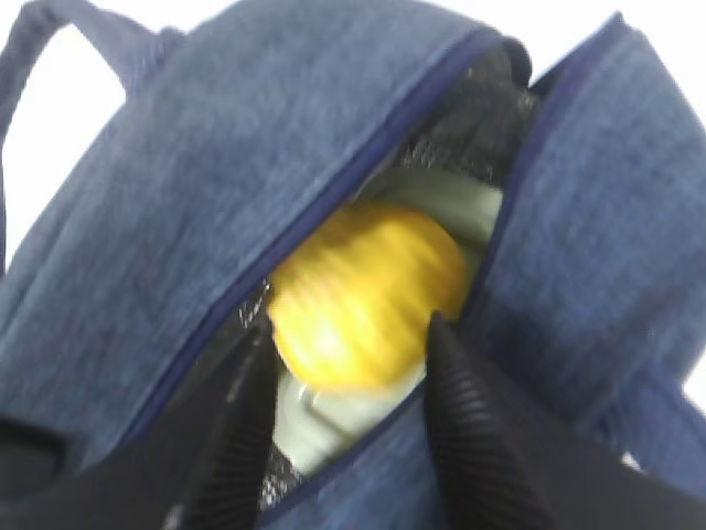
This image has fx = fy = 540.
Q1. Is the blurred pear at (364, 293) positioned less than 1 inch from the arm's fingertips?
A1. Yes.

